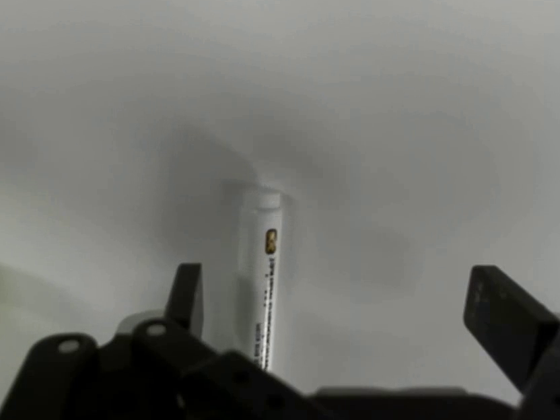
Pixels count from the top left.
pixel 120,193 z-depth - 7.0 inches
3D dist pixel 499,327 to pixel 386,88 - 3.2 inches
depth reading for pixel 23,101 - 6.7 inches
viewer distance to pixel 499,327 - 5.8 inches
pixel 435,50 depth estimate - 6.5 inches
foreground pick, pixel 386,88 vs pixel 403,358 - pixel 386,88
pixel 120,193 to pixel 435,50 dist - 4.6 inches
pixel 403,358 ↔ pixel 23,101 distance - 6.7 inches
